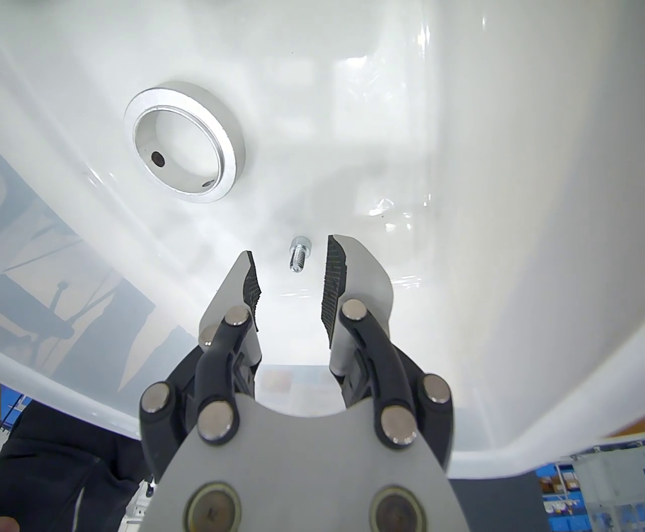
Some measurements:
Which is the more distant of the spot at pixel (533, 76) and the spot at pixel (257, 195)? spot at pixel (257, 195)
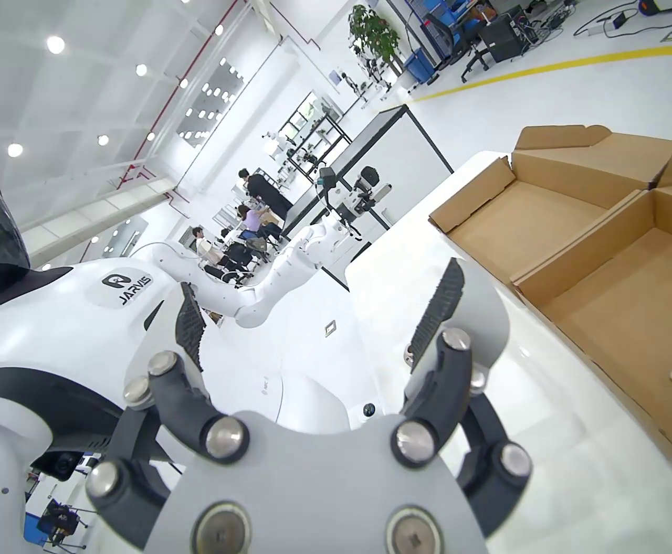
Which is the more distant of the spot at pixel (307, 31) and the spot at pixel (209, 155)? spot at pixel (209, 155)
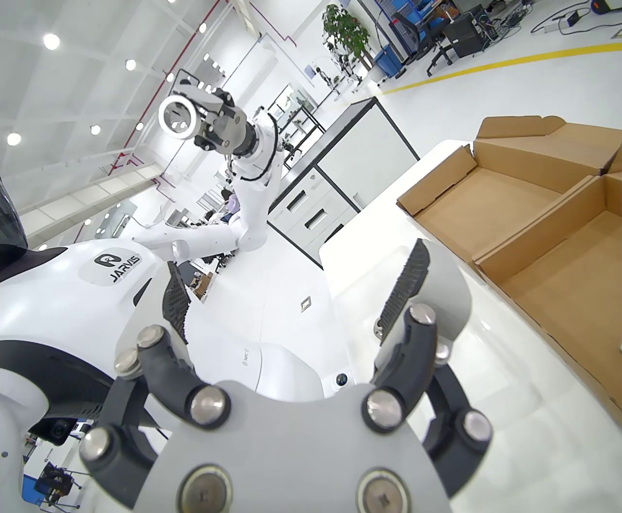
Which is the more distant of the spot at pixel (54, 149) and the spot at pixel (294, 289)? spot at pixel (54, 149)
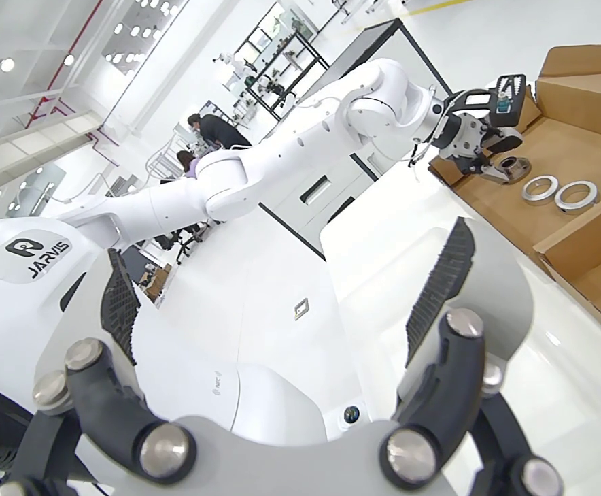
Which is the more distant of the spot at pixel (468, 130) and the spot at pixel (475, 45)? spot at pixel (475, 45)
